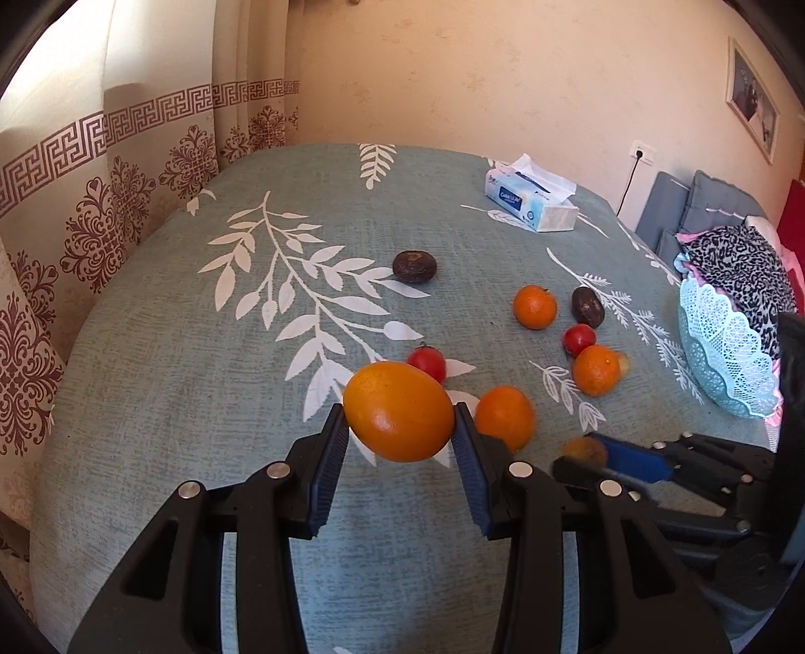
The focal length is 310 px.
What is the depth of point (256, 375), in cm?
18.7
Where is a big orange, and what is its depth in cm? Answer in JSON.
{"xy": [399, 410], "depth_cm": 10.4}
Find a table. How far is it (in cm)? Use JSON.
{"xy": [176, 378], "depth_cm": 17.0}
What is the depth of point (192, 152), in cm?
36.3
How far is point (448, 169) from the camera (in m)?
0.464
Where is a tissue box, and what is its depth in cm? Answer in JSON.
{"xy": [531, 201], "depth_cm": 36.2}
